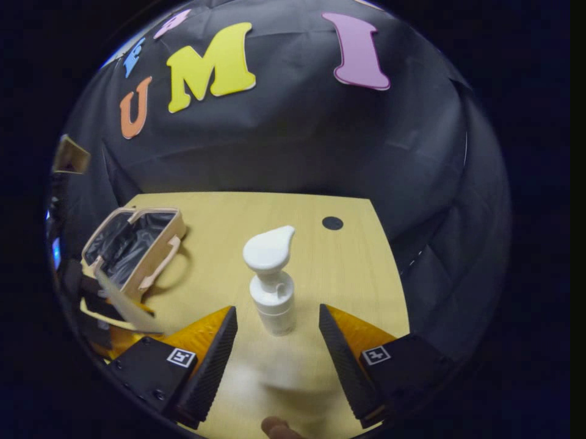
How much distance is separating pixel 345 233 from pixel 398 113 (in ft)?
1.522

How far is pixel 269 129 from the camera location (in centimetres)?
56.7

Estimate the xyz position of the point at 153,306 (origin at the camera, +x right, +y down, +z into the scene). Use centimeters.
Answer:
(-28.9, 20.1, 30.3)

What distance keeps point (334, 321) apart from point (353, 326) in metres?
0.013

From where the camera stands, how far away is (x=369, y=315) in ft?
1.006

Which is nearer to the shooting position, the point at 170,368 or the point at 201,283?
the point at 170,368

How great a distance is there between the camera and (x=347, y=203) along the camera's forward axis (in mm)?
623

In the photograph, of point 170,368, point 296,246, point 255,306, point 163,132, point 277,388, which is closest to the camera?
point 170,368

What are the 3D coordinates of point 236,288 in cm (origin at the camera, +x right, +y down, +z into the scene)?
(-10.9, 15.1, 35.9)

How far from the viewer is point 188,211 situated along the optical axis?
24.37 inches

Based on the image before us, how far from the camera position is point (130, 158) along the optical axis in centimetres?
68.9

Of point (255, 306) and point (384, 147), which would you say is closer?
point (255, 306)

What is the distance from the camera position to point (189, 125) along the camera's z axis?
57.2 centimetres

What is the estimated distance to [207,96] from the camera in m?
0.499

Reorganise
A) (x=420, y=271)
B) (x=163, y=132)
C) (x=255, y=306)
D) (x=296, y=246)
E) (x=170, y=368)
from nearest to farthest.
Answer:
(x=170, y=368) → (x=255, y=306) → (x=296, y=246) → (x=163, y=132) → (x=420, y=271)

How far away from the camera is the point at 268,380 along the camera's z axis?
20.6 cm

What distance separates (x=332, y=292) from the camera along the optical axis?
355mm

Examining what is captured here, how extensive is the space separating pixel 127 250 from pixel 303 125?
664mm

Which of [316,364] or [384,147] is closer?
[316,364]

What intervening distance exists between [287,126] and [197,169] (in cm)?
39.0

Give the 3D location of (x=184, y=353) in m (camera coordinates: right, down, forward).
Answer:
(-0.050, 0.071, 0.064)

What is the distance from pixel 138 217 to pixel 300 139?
0.578 meters

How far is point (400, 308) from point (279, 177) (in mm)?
576
